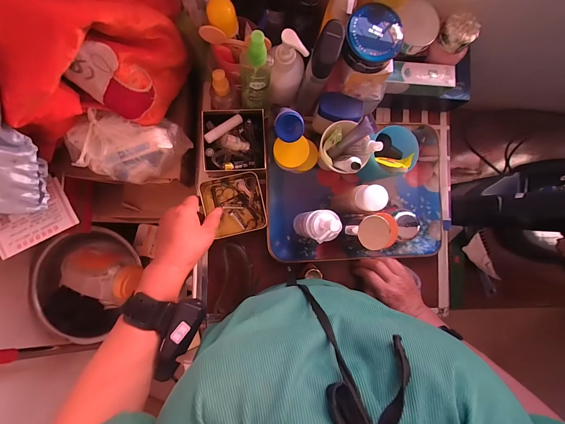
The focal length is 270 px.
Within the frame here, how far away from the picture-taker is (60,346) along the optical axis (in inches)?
27.44

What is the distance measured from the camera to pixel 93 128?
0.354 meters

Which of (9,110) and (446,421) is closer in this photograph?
(446,421)

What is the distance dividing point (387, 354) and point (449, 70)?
45.2cm

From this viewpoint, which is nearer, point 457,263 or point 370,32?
point 370,32

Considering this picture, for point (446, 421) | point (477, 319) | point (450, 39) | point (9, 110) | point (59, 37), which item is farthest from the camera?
point (477, 319)

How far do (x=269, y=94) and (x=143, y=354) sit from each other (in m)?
0.396

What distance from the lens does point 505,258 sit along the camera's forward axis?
0.999m

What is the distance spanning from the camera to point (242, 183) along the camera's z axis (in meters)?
0.477

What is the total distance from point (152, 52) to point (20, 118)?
0.162m

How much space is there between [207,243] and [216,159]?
0.481 ft

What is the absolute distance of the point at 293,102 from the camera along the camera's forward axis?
0.480 metres

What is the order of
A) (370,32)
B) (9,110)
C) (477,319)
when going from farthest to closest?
(477,319) > (370,32) > (9,110)

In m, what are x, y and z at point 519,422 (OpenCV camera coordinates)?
(0.164, 0.146, 0.185)

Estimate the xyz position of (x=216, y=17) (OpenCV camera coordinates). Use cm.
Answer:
(-8.1, -23.8, 32.6)

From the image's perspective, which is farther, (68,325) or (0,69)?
(68,325)

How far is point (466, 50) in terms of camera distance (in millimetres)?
423

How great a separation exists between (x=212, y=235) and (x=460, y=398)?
0.322 metres

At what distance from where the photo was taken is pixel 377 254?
0.495 metres

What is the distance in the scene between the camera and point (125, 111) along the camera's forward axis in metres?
0.357

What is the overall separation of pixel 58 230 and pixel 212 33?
39.2 cm

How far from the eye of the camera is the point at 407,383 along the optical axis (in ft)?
0.595

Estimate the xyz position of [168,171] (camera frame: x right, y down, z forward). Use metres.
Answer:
(-0.188, -0.067, 0.442)
